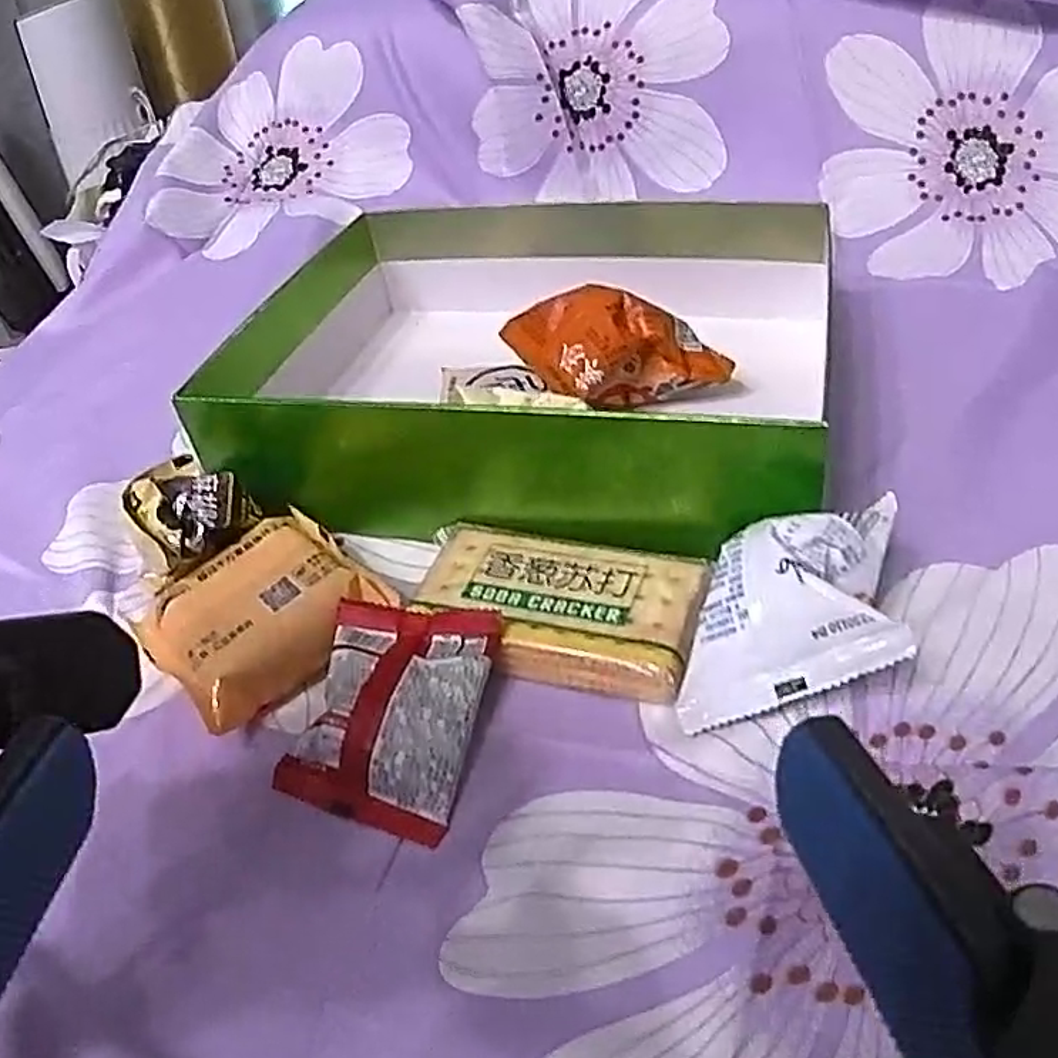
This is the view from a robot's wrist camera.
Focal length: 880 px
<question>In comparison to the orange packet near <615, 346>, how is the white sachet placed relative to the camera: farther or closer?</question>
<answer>closer</answer>
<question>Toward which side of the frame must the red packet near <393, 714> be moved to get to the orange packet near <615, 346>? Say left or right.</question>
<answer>right</answer>
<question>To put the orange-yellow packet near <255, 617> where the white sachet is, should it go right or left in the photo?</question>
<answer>right</answer>
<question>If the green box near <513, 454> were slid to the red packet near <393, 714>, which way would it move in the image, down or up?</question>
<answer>down</answer>
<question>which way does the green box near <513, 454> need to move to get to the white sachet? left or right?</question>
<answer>right</answer>
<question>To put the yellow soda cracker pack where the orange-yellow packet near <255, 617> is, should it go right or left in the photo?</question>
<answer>left</answer>
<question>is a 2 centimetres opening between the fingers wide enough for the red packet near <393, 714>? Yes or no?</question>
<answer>no</answer>
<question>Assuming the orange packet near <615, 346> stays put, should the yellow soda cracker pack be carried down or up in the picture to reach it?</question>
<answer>up</answer>
